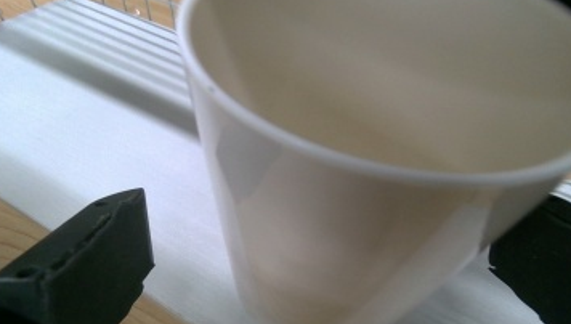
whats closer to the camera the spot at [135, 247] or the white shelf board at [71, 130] The spot at [135, 247].
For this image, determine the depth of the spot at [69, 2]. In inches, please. 10.6 in.
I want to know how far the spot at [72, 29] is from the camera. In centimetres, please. 24.7 cm.
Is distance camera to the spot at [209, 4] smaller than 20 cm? Yes.
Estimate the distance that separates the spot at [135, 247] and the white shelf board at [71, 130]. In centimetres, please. 13.9 cm.
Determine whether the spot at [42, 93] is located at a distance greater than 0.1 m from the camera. Yes.
